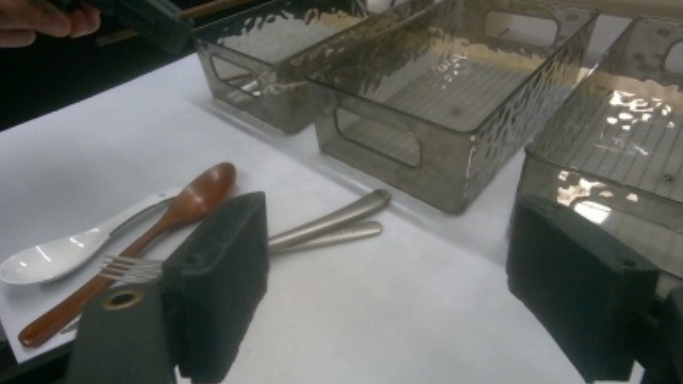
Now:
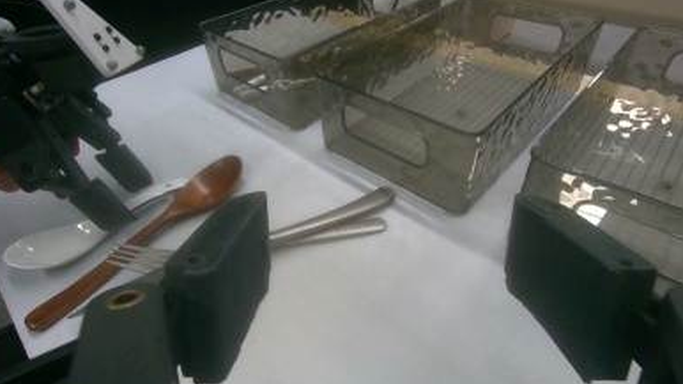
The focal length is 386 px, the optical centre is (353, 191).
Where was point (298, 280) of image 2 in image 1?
[293, 287]
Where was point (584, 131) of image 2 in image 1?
[583, 125]
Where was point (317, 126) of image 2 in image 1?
[311, 130]
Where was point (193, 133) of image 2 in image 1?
[188, 141]
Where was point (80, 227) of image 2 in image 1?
[73, 240]
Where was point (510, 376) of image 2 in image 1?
[511, 380]
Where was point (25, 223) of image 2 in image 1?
[20, 238]
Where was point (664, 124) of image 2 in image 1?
[665, 115]
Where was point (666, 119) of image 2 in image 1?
[666, 110]
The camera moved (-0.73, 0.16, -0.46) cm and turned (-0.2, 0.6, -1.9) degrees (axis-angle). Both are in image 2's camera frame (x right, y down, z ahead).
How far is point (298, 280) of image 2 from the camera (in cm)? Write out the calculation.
Same point in image 1: (293, 287)
Lens distortion: small
With the camera's turn undone = (293, 287) rotated by (0.2, -0.6, 1.9) degrees = (286, 284)
Disparity in x = 286 - 298 = -12 px
Pixels from centre = 286 - 353 = -67 px
Depth = (focal length · move right - pixels from centre · move ahead) / disparity = (386 · (-0.73) - (-67) · (-0.46)) / (-12) = (-281.78 - 30.82) / (-12) = -312.6 / (-12) = 26.1 cm
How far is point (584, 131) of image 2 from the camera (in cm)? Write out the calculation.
Same point in image 1: (583, 125)
Lens distortion: small
With the camera's turn undone = (583, 125) rotated by (0.2, -0.6, 1.9) degrees = (580, 132)
Disparity in x = 580 - 584 = -4 px, too small to triangulate
Depth ≈ 34.6 cm
